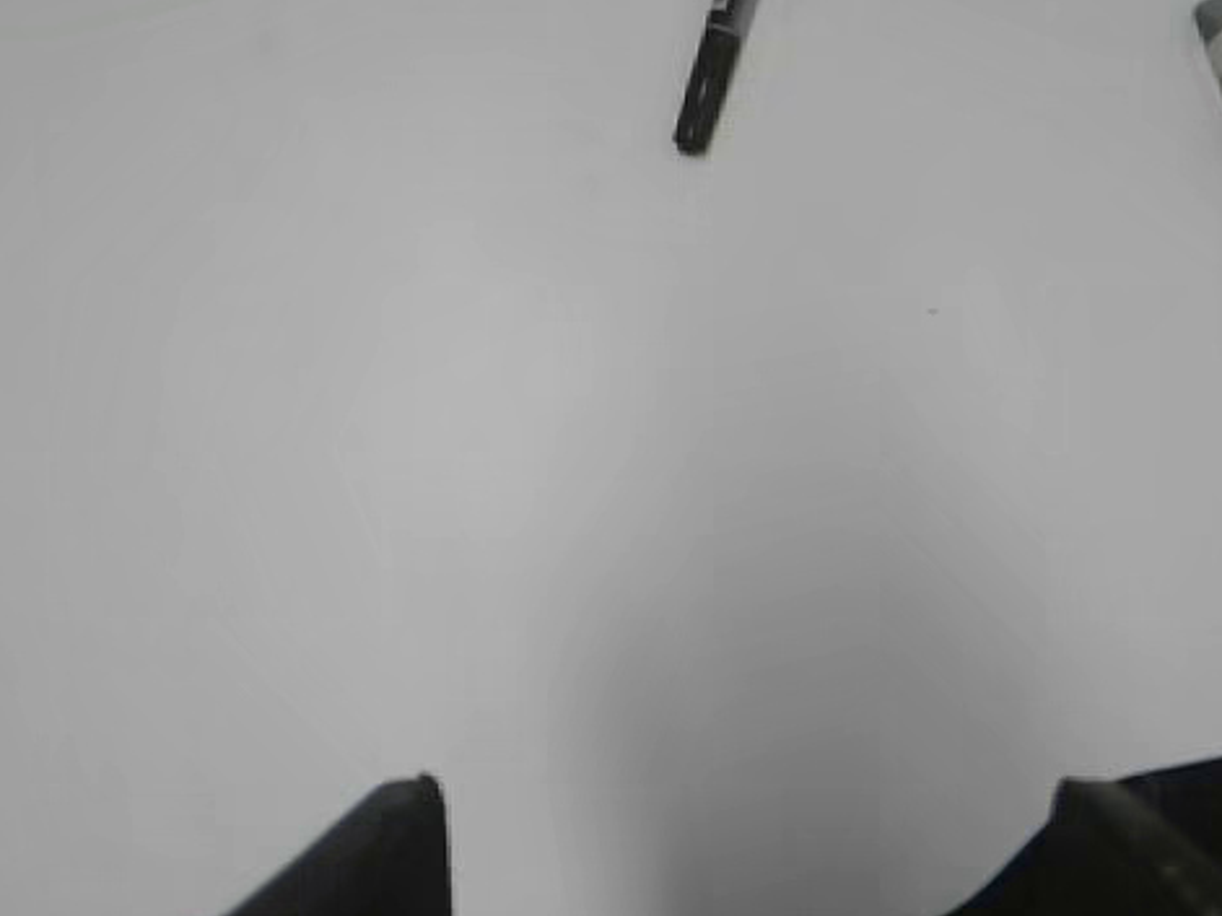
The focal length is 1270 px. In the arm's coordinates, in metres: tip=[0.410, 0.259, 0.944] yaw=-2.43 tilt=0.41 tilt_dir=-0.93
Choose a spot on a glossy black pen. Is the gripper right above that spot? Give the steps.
Glossy black pen: pixel (694, 123)
Spot straight below the gripper: (704, 701)
Gap right in the image ≈ -0.004 m
Gap up in the image ≈ 0.134 m
Image right, in the arm's axes = (cos(yaw), sin(yaw)) = (cos(-2.43), sin(-2.43)) = (-0.757, -0.653)
Image up, in the arm's axes = (-sin(yaw), cos(yaw)) = (0.653, -0.757)
Move = gap right · image right + gap up · image up = -0.004 · (-0.757, -0.653) + 0.134 · (0.653, -0.757) = (0.091, -0.099) m
Target = tip + move = (0.410, 0.259) + (0.091, -0.099) = (0.501, 0.160) m
Distance to move = √(0.091² + (-0.099)²) = 0.134 m
Lined up (within 0.02 m)? 0.134 ≥ 0.02, so no
